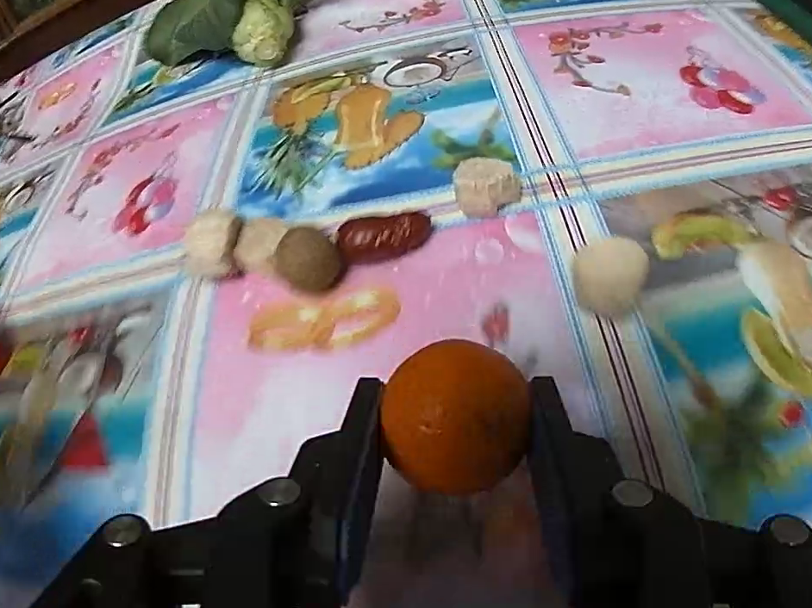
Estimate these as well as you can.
Which one is closer up, the leafy green vegetable or the brown round fruit? Answer: The brown round fruit
Which one is closer up, the white ball or the orange? Answer: The orange
Which one is closer up, the red date or the flowered tablecloth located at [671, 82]? Answer: The red date
how wide would u say the pale cube is
Report lengths in inches. Round it. Spell it out. Answer: One inch
The pale cube — depth (inches)? Round it. Spell it out. Answer: Seven inches
